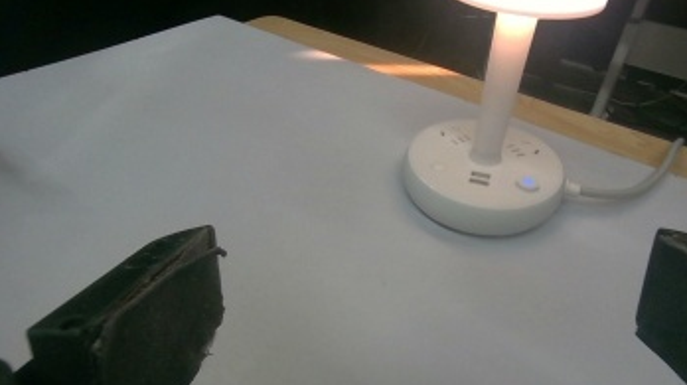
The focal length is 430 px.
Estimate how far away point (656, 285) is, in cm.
8.0
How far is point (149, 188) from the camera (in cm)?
32.4
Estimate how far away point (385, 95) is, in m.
0.449
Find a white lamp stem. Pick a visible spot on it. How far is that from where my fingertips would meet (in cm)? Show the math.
Where the fingertips would meet: at (418, 243), depth ≈ 11.2 cm
White lamp stem: at (514, 30), depth ≈ 24.8 cm
Ahead = object depth − fingertip depth = 24.8 − 11.2 = 13.6 cm
Right of the fingertips ≈ 6.6 cm
Down from the fingertips ≈ -11.6 cm
Straight-line distance = √(ahead² + right² + down²) = √(13.6² + 6.6² + (-11.6)²) = 19.1 cm
